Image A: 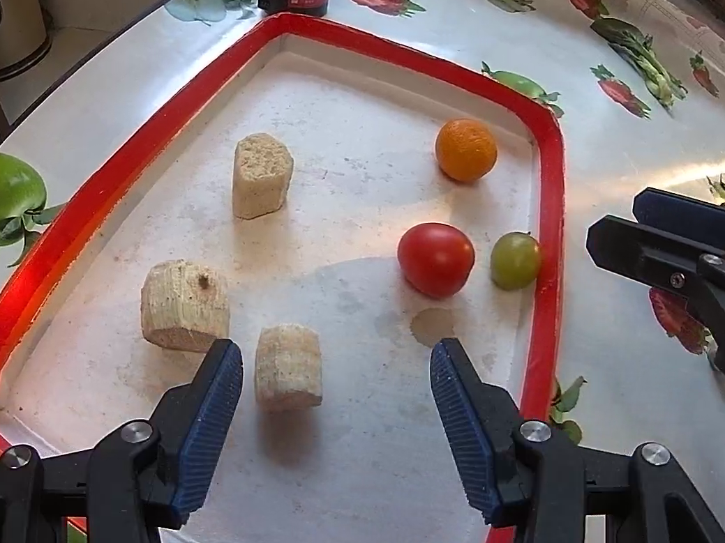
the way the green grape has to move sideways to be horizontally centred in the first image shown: left.
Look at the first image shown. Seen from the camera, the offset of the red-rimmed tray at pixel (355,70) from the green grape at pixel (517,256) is 7.1 centimeters left, 12.5 centimeters up and 9.8 centimeters forward.
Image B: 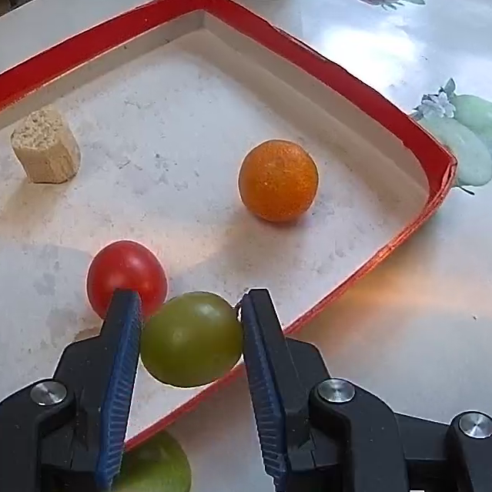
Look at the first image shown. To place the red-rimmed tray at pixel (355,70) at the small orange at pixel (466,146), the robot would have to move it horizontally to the right in the image.
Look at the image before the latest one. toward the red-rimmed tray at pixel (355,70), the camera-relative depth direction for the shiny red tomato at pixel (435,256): farther
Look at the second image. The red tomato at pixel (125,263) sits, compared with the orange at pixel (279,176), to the left in the photo.
